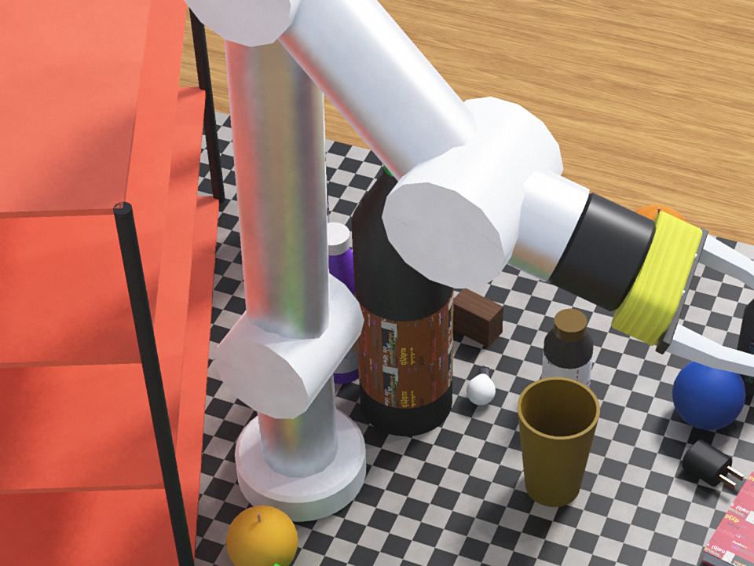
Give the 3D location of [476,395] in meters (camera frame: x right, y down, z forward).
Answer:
(0.093, 0.106, 1.567)

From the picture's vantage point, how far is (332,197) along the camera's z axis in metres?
1.799

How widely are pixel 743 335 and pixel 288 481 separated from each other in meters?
0.443

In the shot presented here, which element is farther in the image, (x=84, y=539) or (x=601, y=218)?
(x=84, y=539)

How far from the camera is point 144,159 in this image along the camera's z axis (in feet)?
4.546

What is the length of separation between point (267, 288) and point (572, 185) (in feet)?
0.991

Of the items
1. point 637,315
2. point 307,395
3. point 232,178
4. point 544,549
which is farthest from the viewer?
point 232,178

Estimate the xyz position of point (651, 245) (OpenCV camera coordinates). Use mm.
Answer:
(184, -25, 1117)

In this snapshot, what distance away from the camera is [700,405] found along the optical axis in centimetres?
151.3

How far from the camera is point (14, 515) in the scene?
149.8cm

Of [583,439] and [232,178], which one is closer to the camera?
[583,439]

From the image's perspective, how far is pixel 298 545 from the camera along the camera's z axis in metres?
1.473

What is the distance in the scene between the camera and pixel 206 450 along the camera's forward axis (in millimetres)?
1553

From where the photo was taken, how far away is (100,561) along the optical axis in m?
1.460

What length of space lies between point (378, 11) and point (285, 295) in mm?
291

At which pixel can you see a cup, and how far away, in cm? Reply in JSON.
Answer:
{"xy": [556, 455], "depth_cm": 143.3}

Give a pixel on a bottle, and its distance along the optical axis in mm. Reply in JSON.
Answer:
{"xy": [399, 328], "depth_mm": 1457}

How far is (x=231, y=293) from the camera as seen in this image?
5.574 ft

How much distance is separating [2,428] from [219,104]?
1847mm
